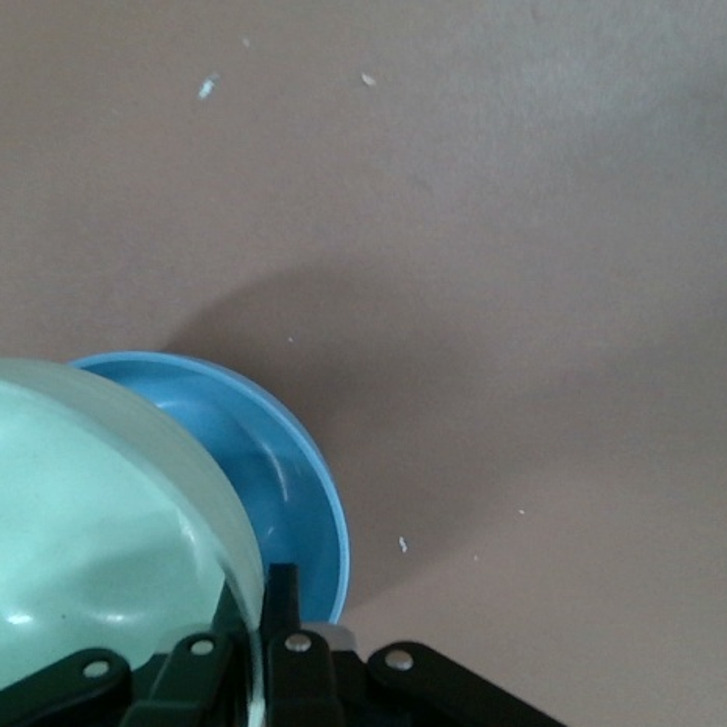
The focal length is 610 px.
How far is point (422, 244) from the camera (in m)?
0.214
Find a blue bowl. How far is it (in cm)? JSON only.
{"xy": [269, 453], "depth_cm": 22.0}
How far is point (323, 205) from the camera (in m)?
0.216
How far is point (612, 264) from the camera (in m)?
0.205
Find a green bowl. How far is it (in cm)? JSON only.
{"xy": [3, 545], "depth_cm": 17.8}
